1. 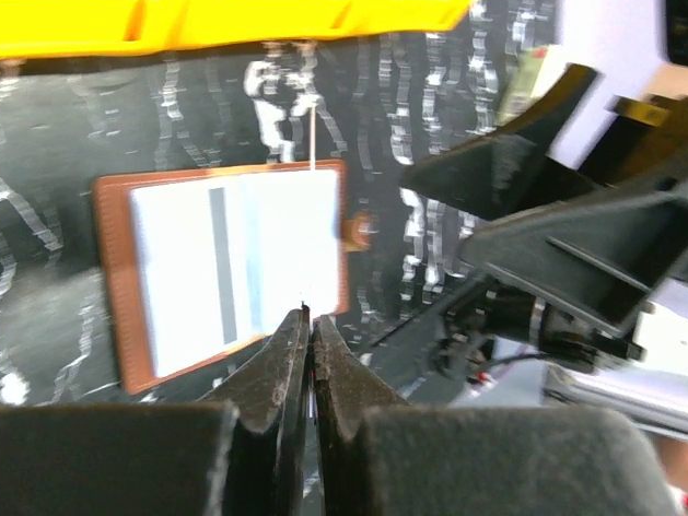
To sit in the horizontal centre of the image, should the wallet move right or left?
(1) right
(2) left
1
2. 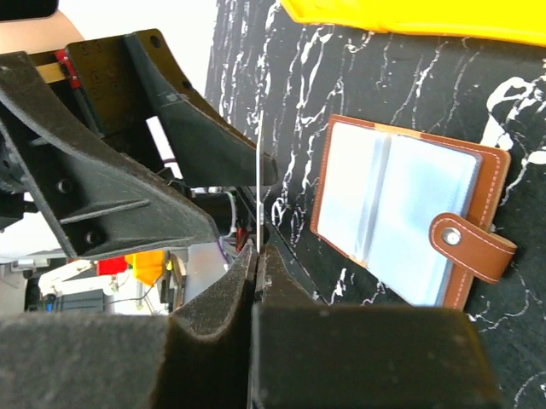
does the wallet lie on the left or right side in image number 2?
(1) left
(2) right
2
